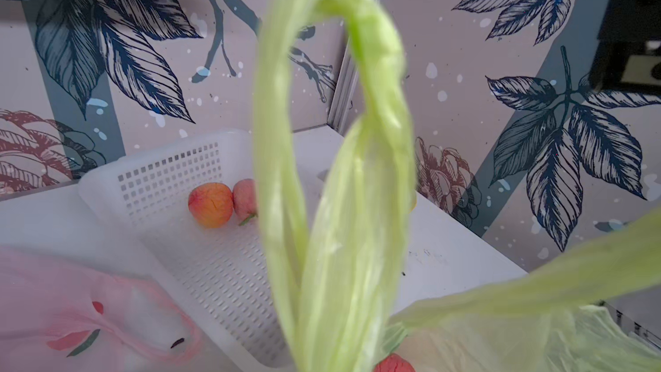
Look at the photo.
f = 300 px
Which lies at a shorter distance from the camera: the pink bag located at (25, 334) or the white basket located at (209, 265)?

Looks like the pink bag.

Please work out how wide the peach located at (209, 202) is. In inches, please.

About 2.5 inches across.

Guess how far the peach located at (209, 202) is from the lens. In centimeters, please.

That's 44.8 centimeters.

